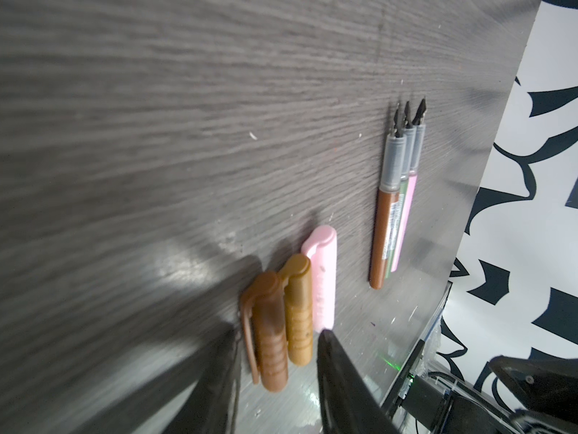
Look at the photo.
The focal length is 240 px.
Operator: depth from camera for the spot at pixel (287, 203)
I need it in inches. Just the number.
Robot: 3.8
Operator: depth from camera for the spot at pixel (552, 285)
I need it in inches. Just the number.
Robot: 21.4
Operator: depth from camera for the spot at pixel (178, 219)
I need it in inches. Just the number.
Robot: 2.6
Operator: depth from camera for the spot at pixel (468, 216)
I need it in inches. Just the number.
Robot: 20.8
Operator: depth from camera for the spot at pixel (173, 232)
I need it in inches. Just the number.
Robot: 2.6
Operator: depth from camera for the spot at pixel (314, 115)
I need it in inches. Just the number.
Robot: 3.6
